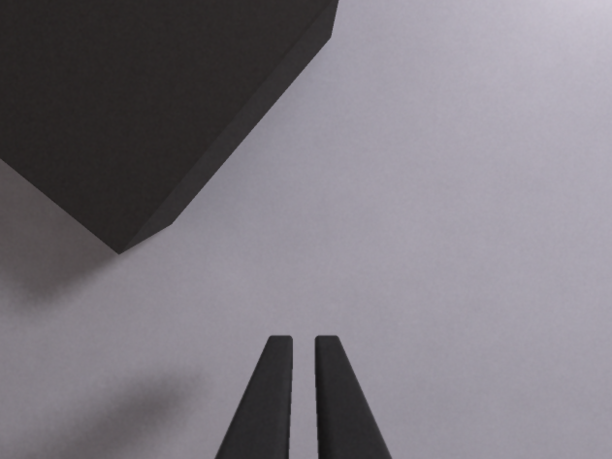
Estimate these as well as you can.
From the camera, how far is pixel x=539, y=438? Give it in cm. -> 18 centimeters
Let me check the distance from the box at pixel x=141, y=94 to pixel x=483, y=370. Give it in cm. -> 17 centimeters
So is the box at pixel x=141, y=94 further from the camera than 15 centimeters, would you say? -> nope
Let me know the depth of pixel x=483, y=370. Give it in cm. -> 17 centimeters
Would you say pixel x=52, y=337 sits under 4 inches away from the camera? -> nope
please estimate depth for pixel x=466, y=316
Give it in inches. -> 7 inches
